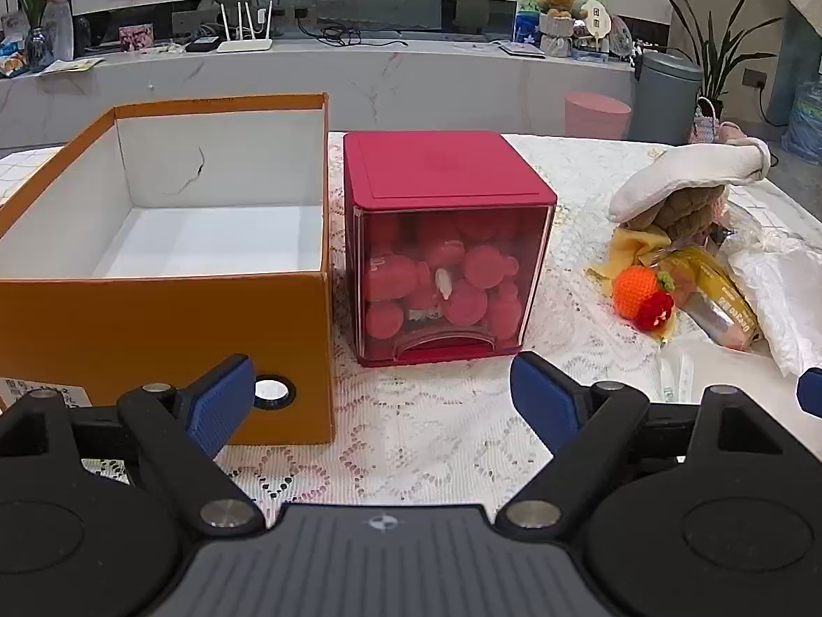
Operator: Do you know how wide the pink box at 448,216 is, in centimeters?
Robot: 11.9 centimeters
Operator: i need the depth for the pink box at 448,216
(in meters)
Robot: 0.287 meters
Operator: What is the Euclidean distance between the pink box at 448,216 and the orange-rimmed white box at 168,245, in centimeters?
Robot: 27.5 centimeters
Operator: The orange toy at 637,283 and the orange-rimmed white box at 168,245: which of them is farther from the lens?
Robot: the orange-rimmed white box
